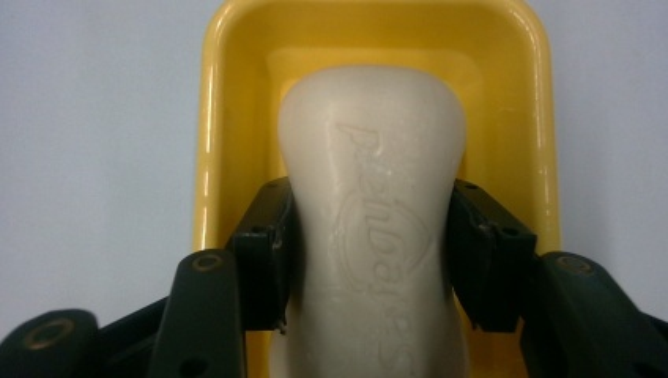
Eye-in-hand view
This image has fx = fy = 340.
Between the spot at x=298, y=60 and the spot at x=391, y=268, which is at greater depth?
the spot at x=298, y=60

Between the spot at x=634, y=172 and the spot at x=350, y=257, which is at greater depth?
the spot at x=634, y=172

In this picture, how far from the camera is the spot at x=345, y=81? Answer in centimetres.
about 7.3 centimetres

